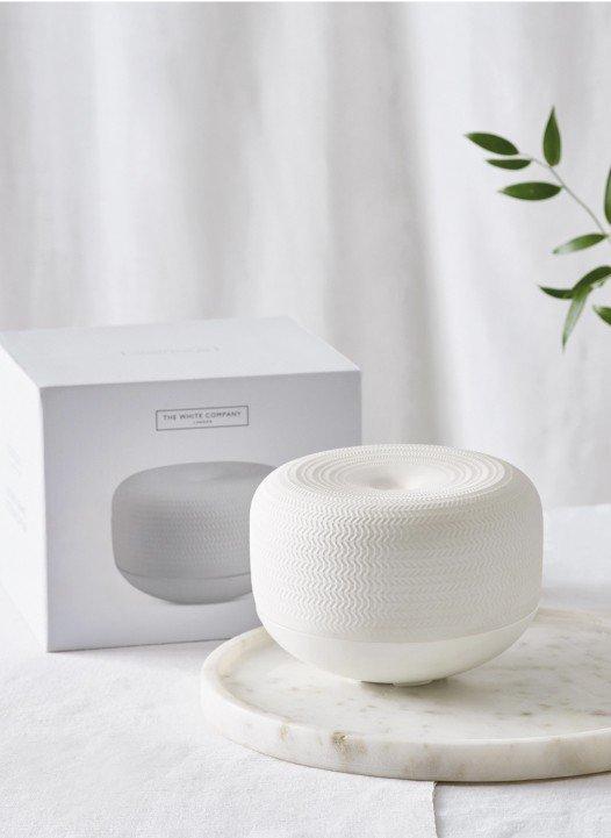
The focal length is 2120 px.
Measured along its longest side, the green leaf near (531, 191) is about 3.5cm.
The width of the white ceramic diffuser near (395, 559) is 14.2cm.
The real-world width of the green leaf near (531, 191) is close to 1.1cm.
From the viewpoint of this photo, the green leaf near (531, 191) is 121.7cm away.
The white ceramic diffuser near (395, 559) sits 102.1cm from the camera.
